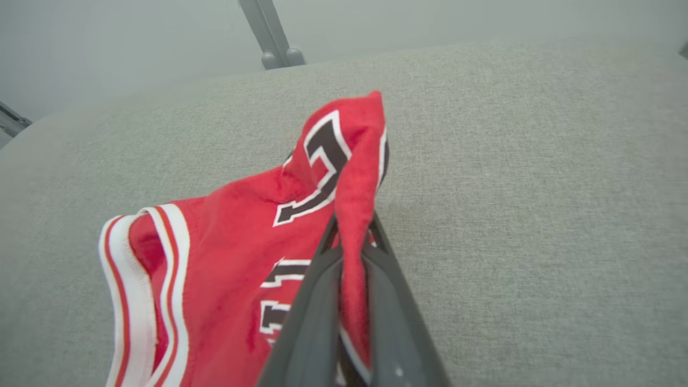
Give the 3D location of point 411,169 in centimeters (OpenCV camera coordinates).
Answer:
(5.7, -1.9, 22.0)

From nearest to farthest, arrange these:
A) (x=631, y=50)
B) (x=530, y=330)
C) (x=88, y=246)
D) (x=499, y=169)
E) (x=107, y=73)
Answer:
(x=530, y=330) → (x=499, y=169) → (x=88, y=246) → (x=631, y=50) → (x=107, y=73)

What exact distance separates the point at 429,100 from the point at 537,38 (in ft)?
0.568

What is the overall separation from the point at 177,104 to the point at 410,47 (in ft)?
1.702

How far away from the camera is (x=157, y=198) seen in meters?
0.259

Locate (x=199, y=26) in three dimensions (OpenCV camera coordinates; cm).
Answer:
(-35.1, -40.4, 63.1)

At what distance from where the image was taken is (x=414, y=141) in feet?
0.777

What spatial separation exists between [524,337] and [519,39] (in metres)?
0.335

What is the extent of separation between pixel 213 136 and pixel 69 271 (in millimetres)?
185

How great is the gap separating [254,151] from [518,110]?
25.1cm

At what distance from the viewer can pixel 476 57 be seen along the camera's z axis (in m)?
0.299

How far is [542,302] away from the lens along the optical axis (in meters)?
0.153

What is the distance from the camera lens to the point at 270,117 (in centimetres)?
29.5

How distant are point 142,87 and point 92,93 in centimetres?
20.1

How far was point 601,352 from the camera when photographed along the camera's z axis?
5.35 inches

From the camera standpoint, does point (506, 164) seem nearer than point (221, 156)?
Yes

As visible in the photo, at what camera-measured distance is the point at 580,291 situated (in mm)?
152

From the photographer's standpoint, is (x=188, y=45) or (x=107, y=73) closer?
(x=188, y=45)

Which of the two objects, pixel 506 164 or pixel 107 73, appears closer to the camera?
pixel 506 164

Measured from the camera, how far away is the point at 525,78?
0.259 m

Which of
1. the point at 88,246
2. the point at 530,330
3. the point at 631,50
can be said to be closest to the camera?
the point at 530,330

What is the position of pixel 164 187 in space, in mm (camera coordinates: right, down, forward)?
(-180, -5, 264)

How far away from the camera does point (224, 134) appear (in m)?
0.293
